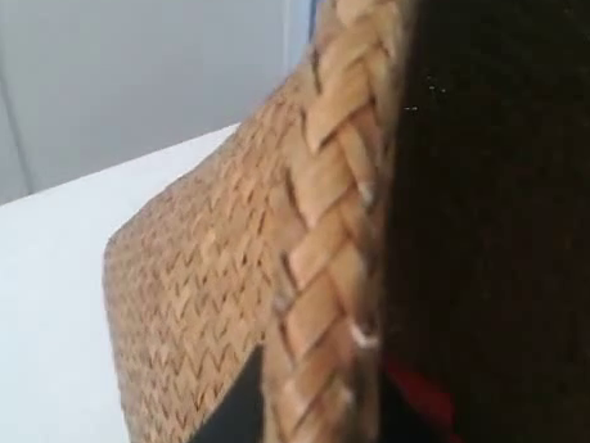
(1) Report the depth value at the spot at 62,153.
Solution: 68.0 cm
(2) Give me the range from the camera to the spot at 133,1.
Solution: 63.3 cm
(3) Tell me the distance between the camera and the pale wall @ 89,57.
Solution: 64.0 cm
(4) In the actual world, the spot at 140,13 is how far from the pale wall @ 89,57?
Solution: 6.8 cm
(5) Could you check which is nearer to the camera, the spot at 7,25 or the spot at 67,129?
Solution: The spot at 7,25
